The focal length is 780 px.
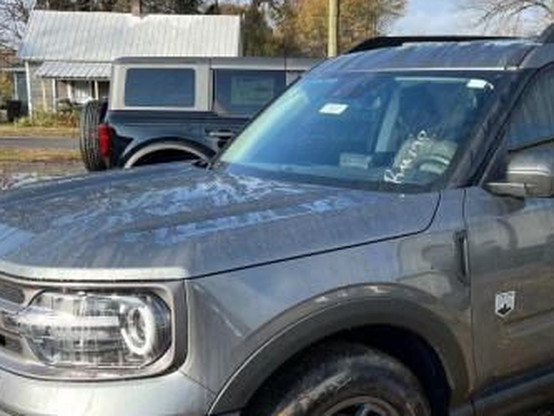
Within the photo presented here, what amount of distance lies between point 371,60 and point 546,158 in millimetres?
1262

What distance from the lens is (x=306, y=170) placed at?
3.33m

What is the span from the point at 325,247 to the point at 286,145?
1.16 m

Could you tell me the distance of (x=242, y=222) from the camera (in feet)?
8.41

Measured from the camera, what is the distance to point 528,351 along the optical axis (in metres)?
3.06

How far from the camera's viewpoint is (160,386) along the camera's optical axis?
7.42 feet

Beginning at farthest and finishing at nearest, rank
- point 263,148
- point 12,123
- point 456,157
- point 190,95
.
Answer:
point 12,123, point 190,95, point 263,148, point 456,157

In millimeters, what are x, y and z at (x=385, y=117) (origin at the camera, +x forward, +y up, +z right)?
(3401, 395, 474)

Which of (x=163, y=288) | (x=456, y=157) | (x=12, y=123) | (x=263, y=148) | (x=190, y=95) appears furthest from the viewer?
(x=12, y=123)

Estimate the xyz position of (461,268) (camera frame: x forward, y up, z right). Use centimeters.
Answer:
(278, -22, 67)

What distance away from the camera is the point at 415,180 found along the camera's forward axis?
2.98 m

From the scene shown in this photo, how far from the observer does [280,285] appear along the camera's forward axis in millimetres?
2407

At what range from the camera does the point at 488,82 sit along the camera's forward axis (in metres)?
3.19

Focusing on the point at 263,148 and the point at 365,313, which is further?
the point at 263,148

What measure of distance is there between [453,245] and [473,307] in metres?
0.25

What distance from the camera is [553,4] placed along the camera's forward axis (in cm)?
4261

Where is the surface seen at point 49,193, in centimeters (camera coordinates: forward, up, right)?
(331, 5, -92)

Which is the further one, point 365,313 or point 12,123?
point 12,123

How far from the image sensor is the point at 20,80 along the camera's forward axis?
4648 cm

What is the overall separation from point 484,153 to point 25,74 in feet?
136

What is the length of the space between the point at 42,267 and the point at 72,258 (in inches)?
3.6

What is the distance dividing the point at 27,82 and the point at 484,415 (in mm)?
38804

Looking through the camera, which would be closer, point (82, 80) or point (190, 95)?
point (190, 95)
